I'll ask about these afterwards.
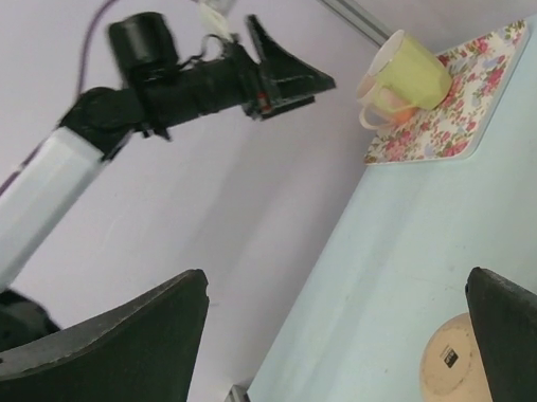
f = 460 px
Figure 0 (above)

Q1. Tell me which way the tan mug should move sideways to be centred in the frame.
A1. left

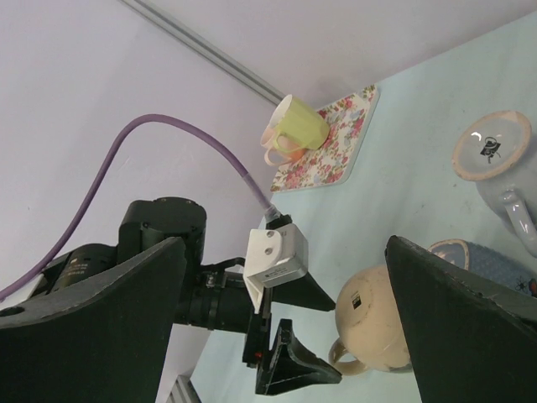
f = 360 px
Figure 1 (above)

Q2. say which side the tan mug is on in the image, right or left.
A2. right

